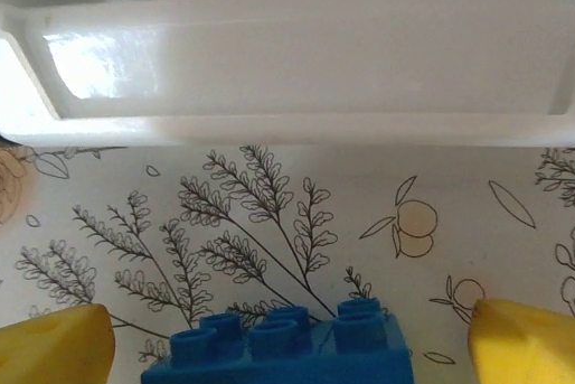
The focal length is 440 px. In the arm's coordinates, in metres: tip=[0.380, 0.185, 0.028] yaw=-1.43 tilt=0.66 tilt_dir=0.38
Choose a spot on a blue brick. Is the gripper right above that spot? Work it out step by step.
Blue brick: at (277, 372)
Going straight down, the gripper lands at: (291, 325)
Error right in the picture ≈ 0.000 m
Error up in the picture ≈ -0.005 m
Picture right, in the arm's axes = (cos(yaw), sin(yaw)) = (cos(-1.43), sin(-1.43)) = (0.140, -0.990)
Picture up, in the arm's axes = (-sin(yaw), cos(yaw)) = (0.990, 0.140)
Move = error right * picture right + error up * picture up = 0.000 * (0.140, -0.990) + (-0.005) * (0.990, 0.140) = (-0.005, -0.001) m
Goal = tip + move = (0.380, 0.185) + (-0.005, -0.001) = (0.375, 0.184) m
Length of the move = sqrt((-0.005)^2 + (-0.001)^2) = 0.005 m
Lined up (within 0.02 m)? 0.005 < 0.02, so yes
